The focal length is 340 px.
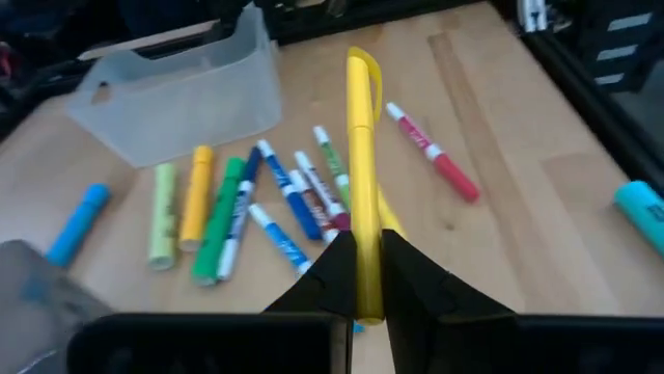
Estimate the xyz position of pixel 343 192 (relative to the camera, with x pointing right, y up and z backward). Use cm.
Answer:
(0.7, -0.2, -26.2)

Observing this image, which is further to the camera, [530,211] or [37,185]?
[37,185]

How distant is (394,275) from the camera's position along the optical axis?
0.085 meters

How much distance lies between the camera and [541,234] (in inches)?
8.65

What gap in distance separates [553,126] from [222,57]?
36.2 cm

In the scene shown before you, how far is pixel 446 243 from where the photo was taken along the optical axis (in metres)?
0.231

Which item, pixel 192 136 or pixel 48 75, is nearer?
pixel 192 136

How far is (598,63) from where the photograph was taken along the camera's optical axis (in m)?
0.474

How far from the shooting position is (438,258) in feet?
0.740

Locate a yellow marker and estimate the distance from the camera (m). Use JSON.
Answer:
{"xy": [361, 135], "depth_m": 0.133}

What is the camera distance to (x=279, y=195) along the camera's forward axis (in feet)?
0.952

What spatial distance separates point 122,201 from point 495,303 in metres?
0.367

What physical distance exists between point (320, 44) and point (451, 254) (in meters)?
0.350

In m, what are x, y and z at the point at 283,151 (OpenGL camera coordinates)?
(-0.050, 0.038, -0.329)

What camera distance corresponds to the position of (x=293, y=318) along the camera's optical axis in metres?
0.035

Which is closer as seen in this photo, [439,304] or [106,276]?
[439,304]

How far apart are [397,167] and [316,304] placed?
0.760ft

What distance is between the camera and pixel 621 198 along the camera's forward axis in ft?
0.679
